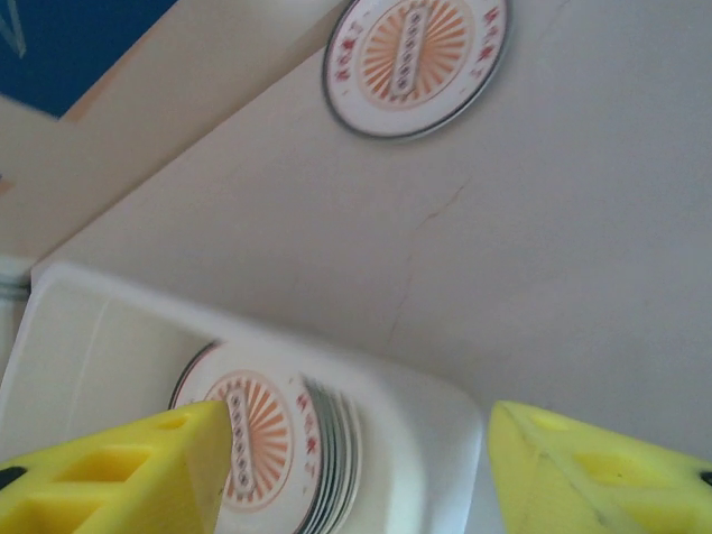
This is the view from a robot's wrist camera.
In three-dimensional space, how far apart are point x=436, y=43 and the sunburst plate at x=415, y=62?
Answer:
2.3 centimetres
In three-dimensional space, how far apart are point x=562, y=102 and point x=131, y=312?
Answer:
38.4 centimetres
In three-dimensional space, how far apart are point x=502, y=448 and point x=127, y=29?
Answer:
46.8 centimetres
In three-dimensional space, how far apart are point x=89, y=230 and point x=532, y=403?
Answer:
63.4 centimetres
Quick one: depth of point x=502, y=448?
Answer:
8.7 centimetres
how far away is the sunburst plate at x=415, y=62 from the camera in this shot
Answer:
39.1 centimetres
